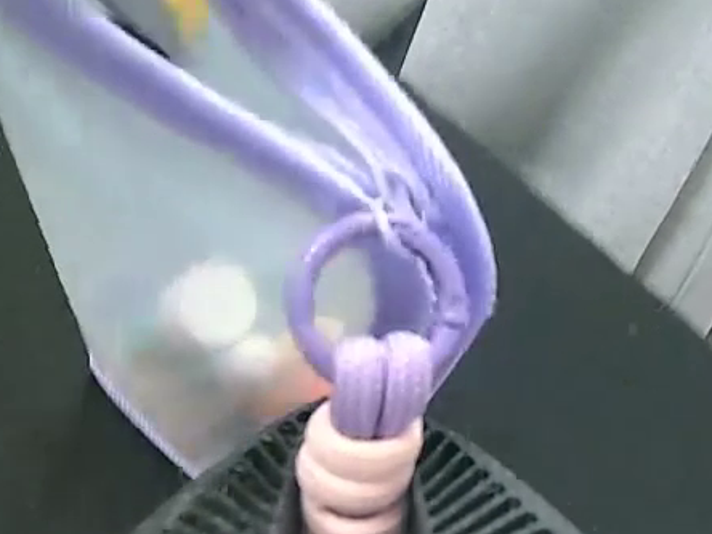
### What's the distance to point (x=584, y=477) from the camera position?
Approx. 12.5 in.

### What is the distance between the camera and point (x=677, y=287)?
Approx. 24.5 in.

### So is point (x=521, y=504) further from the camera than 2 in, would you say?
Yep.

